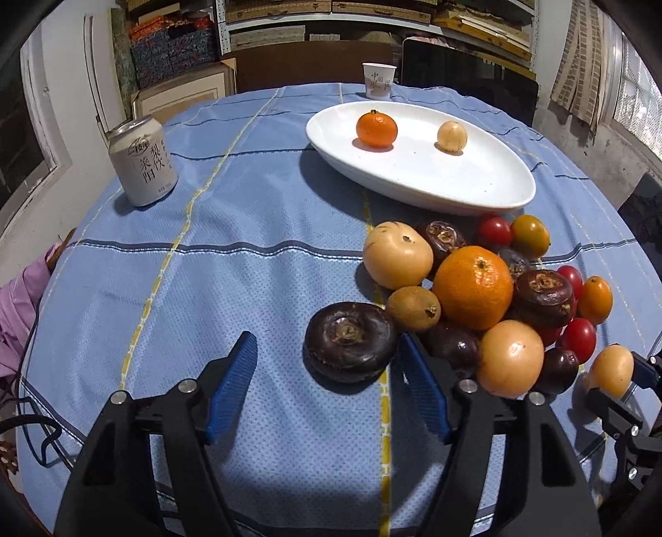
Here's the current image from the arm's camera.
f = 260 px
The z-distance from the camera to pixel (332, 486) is 83 mm.
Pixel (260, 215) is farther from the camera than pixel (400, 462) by 105 mm.
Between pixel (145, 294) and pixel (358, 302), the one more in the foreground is pixel (358, 302).
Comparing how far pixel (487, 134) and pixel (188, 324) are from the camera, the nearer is pixel (188, 324).
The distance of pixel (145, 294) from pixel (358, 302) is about 147 mm.
